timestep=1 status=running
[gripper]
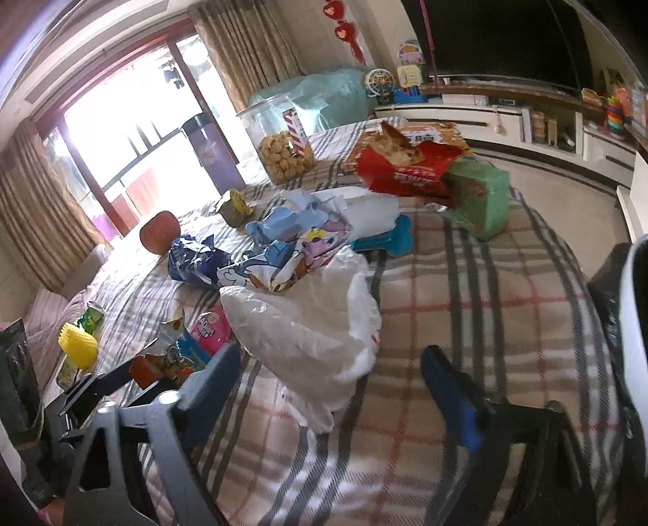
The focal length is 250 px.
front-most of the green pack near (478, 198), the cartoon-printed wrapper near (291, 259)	the cartoon-printed wrapper
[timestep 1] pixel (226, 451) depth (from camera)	12.3cm
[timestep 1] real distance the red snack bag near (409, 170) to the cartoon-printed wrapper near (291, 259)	10.3cm
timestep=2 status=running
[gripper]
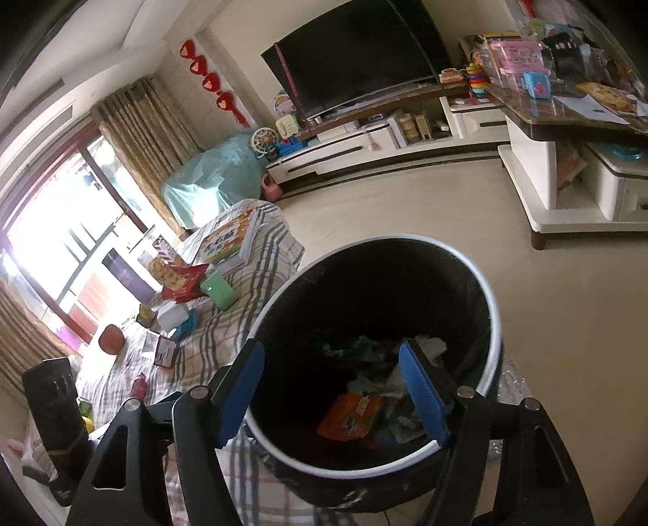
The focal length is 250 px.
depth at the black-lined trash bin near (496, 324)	11.8cm
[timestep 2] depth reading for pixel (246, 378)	9.1cm
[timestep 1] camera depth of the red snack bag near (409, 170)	15.4cm
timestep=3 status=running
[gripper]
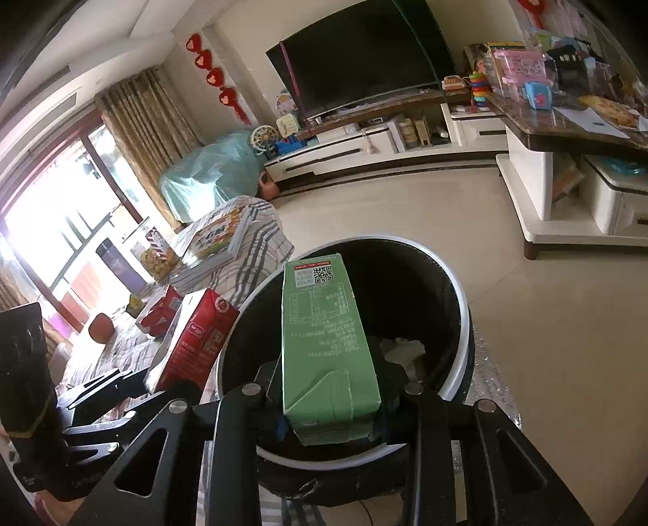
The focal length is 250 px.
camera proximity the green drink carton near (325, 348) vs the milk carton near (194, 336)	the green drink carton
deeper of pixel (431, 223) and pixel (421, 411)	pixel (431, 223)
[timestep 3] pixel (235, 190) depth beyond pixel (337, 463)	171.5cm
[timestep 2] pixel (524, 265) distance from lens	63.2cm
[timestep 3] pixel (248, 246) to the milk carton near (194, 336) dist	27.9cm
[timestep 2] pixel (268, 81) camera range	159.4cm
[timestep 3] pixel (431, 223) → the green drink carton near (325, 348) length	108.8cm
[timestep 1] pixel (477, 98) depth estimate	101.4cm
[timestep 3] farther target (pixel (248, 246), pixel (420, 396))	pixel (248, 246)
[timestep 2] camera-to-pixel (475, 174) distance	107.1cm
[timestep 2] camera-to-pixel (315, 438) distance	19.2cm
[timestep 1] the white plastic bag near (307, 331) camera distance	9.8cm
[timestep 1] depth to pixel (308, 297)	11.3cm
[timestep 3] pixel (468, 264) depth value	78.6cm
